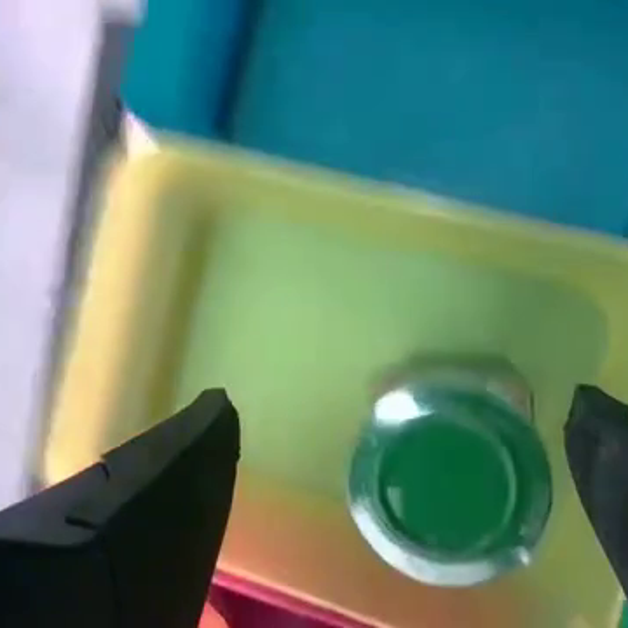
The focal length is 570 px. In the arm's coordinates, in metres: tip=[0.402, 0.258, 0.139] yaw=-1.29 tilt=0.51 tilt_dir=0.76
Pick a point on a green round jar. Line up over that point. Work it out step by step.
Green round jar: pixel (449, 489)
Spot straight below the gripper: (409, 413)
Offset right in the picture: about 0.008 m
Offset up in the picture: about -0.016 m
Picture right, in the arm's axes = (cos(yaw), sin(yaw)) = (cos(-1.29), sin(-1.29)) = (0.277, -0.961)
Picture up, in the arm's axes = (-sin(yaw), cos(yaw)) = (0.961, 0.277)
Move = offset right * picture right + offset up * picture up = 0.008 * (0.277, -0.961) + (-0.016) * (0.961, 0.277) = (-0.013, -0.012) m
Target = tip + move = (0.402, 0.258) + (-0.013, -0.012) = (0.389, 0.246) m
Distance to move = sqrt((-0.013)^2 + (-0.012)^2) = 0.018 m
Already lined up (within 0.02 m)? 0.018 < 0.02, so yes
